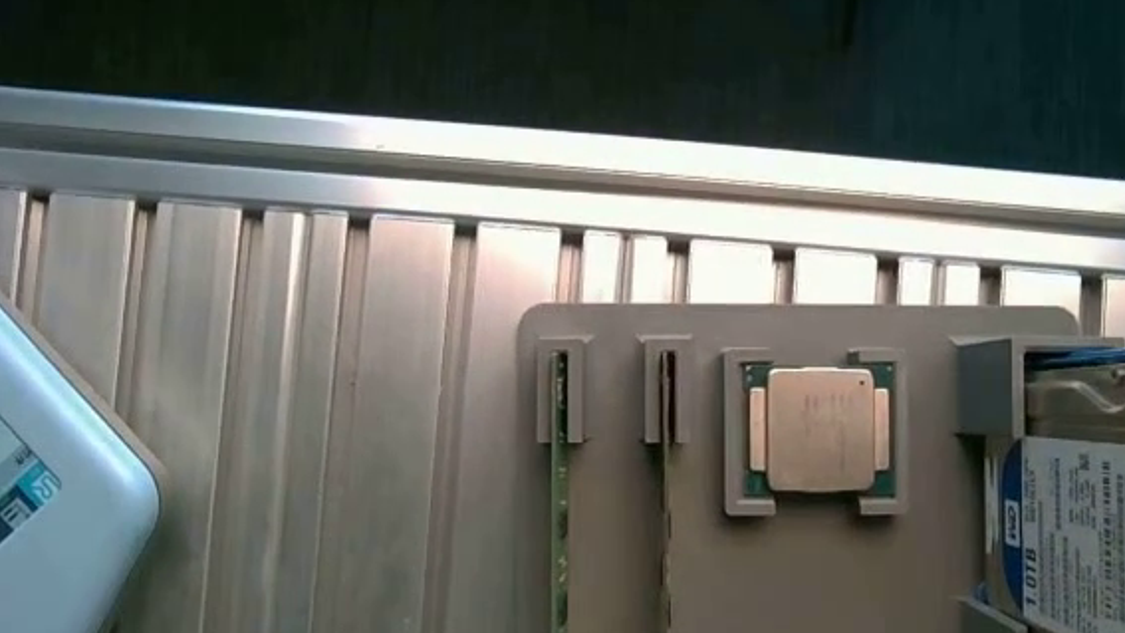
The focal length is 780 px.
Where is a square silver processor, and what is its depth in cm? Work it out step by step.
Location: (818, 403)
Opposite edges: (820, 368), (820, 491)
Apparent size = 491 - 368 = 123 px
True size: about 4.3 cm
Distance from the camera = focal length * true size / apparent size = 780 * 4.3 / 123 = 27.3 cm
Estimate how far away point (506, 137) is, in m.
0.295
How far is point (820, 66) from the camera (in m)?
1.181
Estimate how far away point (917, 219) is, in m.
0.299
